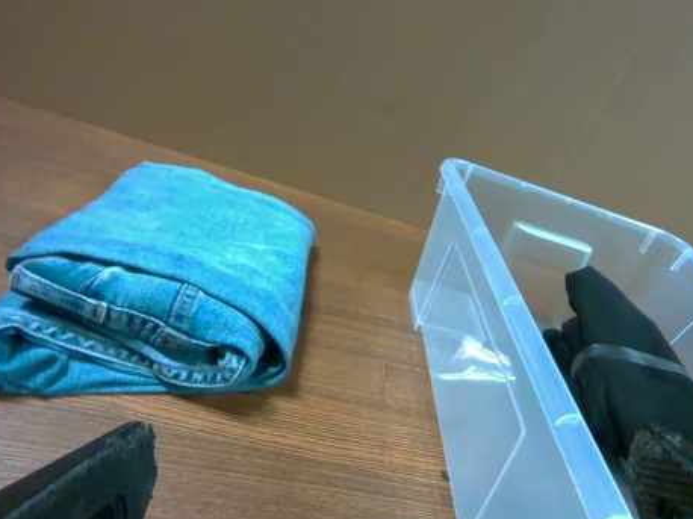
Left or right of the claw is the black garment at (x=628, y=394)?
right

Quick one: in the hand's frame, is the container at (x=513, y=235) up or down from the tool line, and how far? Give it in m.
down 0.105 m

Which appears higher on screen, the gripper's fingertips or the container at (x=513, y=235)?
the container at (x=513, y=235)

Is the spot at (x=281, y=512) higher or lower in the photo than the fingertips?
lower

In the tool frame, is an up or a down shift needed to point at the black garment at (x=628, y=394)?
down

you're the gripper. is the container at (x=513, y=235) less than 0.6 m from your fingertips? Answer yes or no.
yes

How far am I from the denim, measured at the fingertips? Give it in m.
approx. 0.235 m

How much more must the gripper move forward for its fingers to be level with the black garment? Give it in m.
approx. 0.163 m

